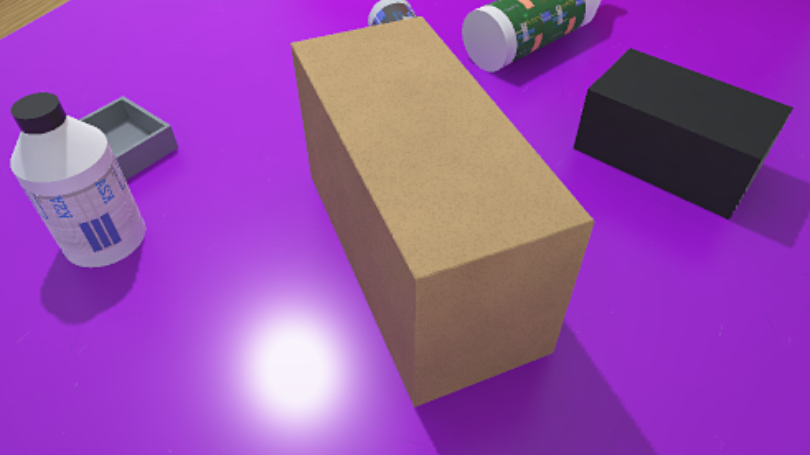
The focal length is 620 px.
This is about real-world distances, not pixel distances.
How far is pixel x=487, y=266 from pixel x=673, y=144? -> 279 mm
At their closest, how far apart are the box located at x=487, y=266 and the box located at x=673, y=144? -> 136 mm
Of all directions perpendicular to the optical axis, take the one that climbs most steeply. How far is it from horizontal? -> 42 degrees
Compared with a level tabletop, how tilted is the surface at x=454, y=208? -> 0 degrees
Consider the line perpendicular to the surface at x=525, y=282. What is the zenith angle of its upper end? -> 90 degrees
